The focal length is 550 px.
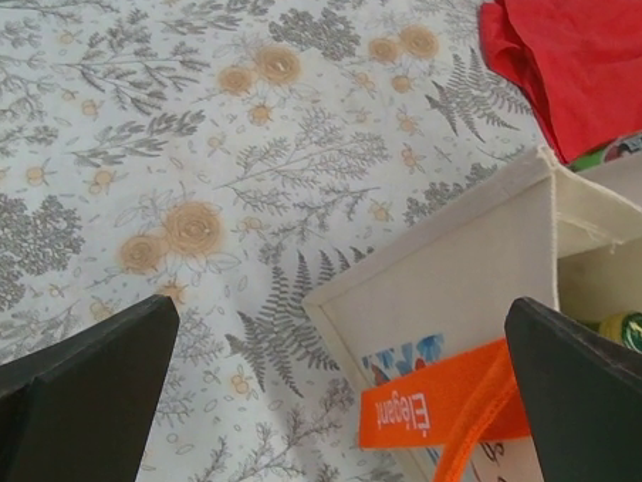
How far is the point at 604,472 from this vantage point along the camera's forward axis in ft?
0.299

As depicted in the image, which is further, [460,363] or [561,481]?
[460,363]

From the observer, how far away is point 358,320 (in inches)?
14.75

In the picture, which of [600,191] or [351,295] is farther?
[351,295]

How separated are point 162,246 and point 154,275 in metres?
0.023

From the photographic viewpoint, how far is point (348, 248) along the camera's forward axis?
45.0 cm

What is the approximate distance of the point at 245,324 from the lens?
413mm

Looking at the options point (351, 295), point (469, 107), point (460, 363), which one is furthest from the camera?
point (469, 107)

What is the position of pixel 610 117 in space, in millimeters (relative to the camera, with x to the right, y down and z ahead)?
(292, -125, 537)

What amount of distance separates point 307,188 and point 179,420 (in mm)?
202

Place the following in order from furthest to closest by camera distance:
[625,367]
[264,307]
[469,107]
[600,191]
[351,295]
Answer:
[469,107] → [264,307] → [351,295] → [600,191] → [625,367]

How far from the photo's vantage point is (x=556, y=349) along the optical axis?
112mm

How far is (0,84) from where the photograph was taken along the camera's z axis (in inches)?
17.20

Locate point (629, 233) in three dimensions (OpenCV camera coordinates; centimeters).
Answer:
(12.9, -0.3, 22.2)

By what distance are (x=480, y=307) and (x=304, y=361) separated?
0.651 ft

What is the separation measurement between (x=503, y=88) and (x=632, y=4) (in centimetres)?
20.6

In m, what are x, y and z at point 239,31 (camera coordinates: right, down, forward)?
(-0.073, -0.188, 0.498)

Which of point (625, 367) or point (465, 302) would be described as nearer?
point (625, 367)

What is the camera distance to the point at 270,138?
46.8cm

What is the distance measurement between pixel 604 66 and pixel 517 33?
0.101m

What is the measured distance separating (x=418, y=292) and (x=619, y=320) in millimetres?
101

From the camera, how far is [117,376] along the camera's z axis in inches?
4.53

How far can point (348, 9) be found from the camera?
20.99 inches
